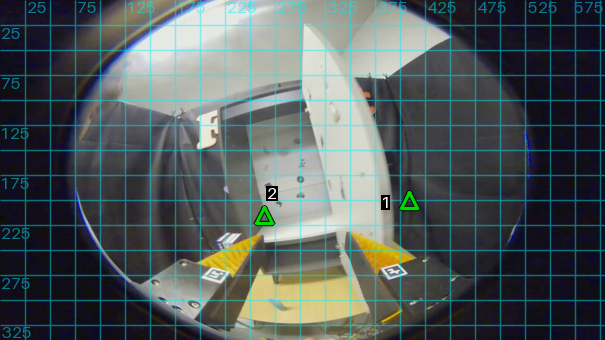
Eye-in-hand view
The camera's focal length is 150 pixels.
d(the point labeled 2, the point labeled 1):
1.01 m
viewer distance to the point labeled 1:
0.96 m
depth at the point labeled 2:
0.78 m
